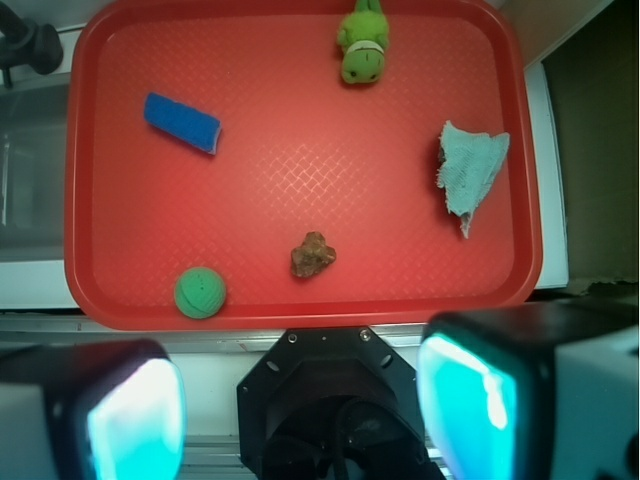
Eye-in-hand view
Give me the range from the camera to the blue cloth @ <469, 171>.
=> about 0.256 meters
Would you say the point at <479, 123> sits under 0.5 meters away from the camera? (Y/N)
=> Y
